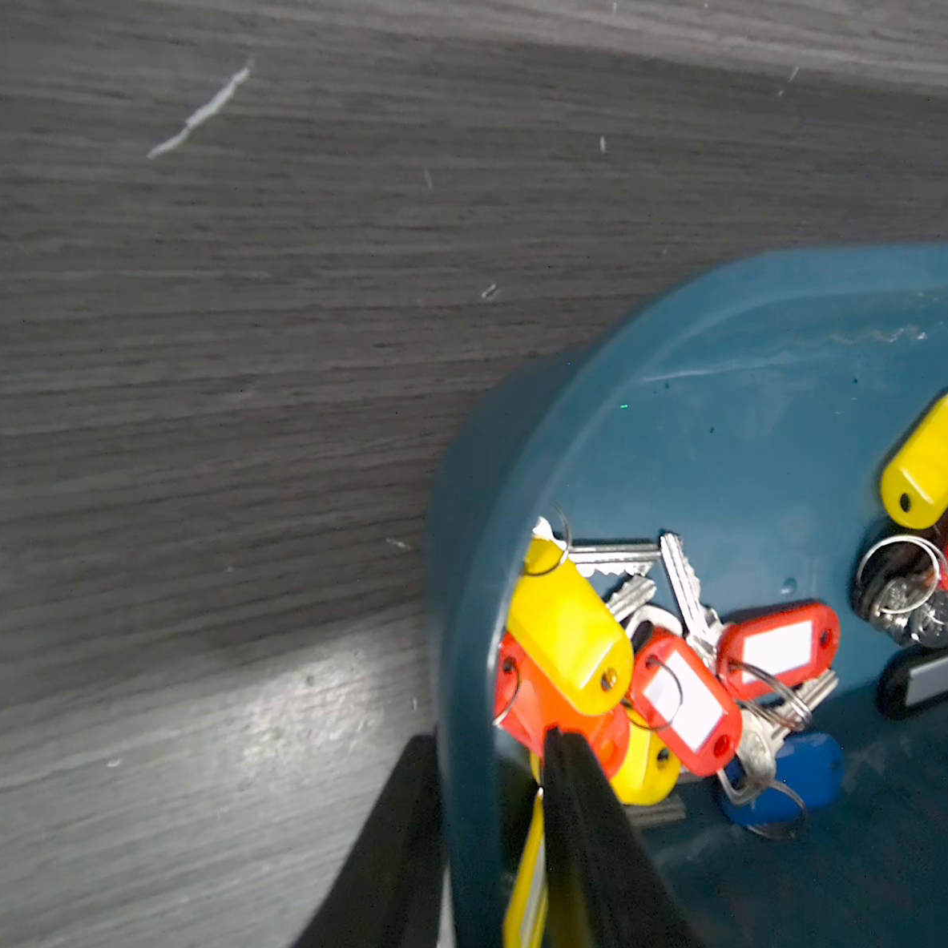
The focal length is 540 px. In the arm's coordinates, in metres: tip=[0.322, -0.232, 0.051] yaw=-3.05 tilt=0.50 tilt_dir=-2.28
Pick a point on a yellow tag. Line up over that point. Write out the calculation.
Yellow tag: pixel (929, 469)
Where the gripper would land: (427, 677)
Error right in the picture ~ 0.144 m
Error up in the picture ~ 0.041 m
Picture right, in the arm's axes = (cos(yaw), sin(yaw)) = (cos(-3.05), sin(-3.05)) = (-0.996, -0.091)
Picture up, in the arm's axes = (-sin(yaw), cos(yaw)) = (0.091, -0.996)
Move = error right * picture right + error up * picture up = 0.144 * (-0.996, -0.091) + 0.041 * (0.091, -0.996) = (-0.140, -0.054) m
Target = tip + move = (0.322, -0.232) + (-0.140, -0.054) = (0.182, -0.286) m
Distance to move = sqrt((-0.140)**2 + (-0.054)**2) = 0.150 m
Lined up before the move (within 0.02 m)? 0.150 >= 0.02, so no
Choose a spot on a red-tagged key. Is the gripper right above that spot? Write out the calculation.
Red-tagged key: pixel (683, 703)
Where the gripper would land: (427, 677)
Error right in the picture ~ 0.058 m
Error up in the picture ~ -0.008 m
Picture right, in the arm's axes = (cos(yaw), sin(yaw)) = (cos(-3.05), sin(-3.05)) = (-0.996, -0.091)
Picture up, in the arm's axes = (-sin(yaw), cos(yaw)) = (0.091, -0.996)
Move = error right * picture right + error up * picture up = 0.058 * (-0.996, -0.091) + (-0.008) * (0.091, -0.996) = (-0.058, 0.003) m
Target = tip + move = (0.322, -0.232) + (-0.058, 0.003) = (0.264, -0.229) m
Distance to move = sqrt((-0.058)**2 + 0.003**2) = 0.058 m
Lined up (within 0.02 m)? 0.058 >= 0.02, so no
